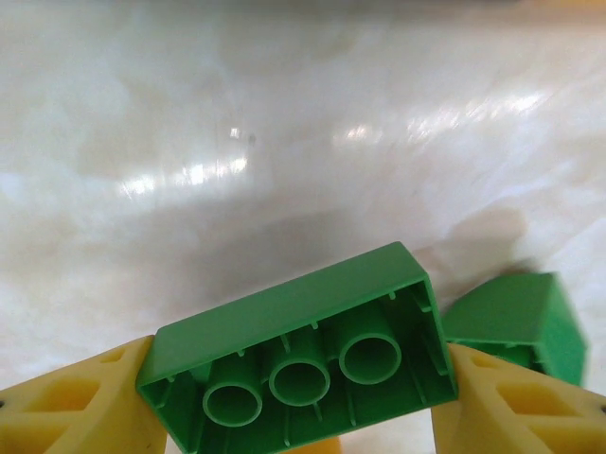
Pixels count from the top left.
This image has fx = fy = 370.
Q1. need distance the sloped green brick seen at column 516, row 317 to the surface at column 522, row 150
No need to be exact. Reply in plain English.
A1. Best guess: 5cm.

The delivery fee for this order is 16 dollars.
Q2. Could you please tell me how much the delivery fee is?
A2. 16 dollars

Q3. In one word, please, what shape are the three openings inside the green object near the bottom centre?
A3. Round

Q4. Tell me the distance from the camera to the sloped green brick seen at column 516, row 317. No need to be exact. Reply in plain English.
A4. Roughly 11cm from the viewpoint.

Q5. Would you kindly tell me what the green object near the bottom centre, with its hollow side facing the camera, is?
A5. It is a plastic toy building brick.

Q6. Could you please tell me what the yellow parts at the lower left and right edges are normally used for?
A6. They are normally used for gripping and holding objects.

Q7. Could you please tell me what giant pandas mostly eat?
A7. Giant pandas mostly eat bamboo.

